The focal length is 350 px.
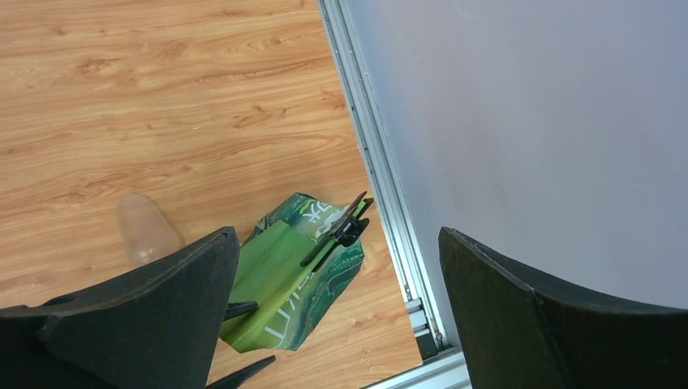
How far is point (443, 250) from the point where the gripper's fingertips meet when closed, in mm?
44

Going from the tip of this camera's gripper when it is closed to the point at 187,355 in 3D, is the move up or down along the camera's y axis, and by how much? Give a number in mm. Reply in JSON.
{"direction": "down", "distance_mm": 29}

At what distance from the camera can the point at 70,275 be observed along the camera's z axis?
17.86 inches

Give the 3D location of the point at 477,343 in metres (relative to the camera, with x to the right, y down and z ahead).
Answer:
(0.042, 0.047, 0.107)

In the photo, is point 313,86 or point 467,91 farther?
point 313,86

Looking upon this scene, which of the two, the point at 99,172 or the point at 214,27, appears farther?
the point at 214,27

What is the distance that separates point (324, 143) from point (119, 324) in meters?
0.500

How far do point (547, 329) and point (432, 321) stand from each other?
1.751 feet

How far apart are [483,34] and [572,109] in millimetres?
120

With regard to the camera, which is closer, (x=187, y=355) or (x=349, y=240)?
(x=187, y=355)

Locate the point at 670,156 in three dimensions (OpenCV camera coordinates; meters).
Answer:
(0.200, -0.022, 0.210)

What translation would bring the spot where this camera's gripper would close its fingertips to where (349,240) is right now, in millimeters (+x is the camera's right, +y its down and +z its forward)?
(9, 27, 174)

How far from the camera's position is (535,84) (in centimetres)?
29.0

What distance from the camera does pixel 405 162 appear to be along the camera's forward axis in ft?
1.879

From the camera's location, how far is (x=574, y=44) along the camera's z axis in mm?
249

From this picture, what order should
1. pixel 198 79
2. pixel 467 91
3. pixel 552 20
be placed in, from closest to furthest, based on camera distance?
pixel 552 20
pixel 467 91
pixel 198 79

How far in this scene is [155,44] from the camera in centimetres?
53.7

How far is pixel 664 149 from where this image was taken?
21.2 centimetres

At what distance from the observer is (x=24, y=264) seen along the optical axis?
17.57 inches

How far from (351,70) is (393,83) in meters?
0.114

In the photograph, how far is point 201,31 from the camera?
1.824ft

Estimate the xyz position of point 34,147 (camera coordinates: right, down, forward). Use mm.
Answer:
(-423, -63, 476)

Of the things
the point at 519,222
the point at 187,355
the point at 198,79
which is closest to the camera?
the point at 187,355

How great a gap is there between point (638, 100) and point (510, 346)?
0.724 ft

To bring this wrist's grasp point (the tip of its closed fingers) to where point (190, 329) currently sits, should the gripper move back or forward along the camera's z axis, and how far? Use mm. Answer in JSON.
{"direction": "back", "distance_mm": 50}

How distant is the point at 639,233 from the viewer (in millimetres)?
238

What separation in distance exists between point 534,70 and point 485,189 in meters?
0.141
